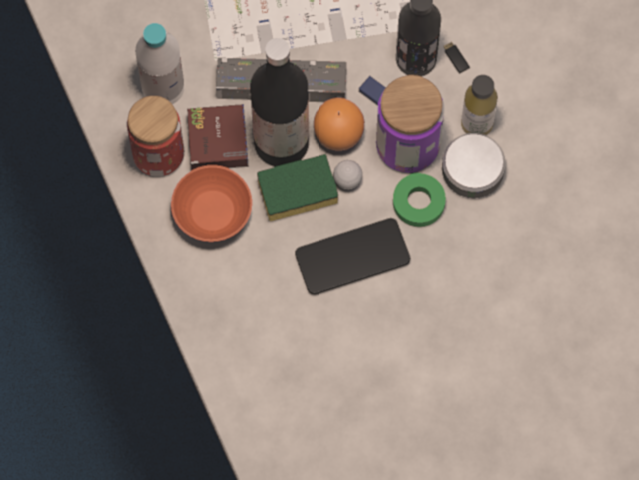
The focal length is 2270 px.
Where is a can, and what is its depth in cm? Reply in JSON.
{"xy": [473, 165], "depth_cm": 306.3}
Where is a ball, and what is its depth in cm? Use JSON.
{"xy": [347, 174], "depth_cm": 305.5}
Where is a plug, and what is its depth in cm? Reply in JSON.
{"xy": [456, 57], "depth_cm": 314.9}
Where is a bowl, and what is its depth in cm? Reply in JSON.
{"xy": [211, 203], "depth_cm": 307.8}
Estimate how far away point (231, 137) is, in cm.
308.3
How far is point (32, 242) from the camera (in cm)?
396.0
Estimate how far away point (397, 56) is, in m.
3.126
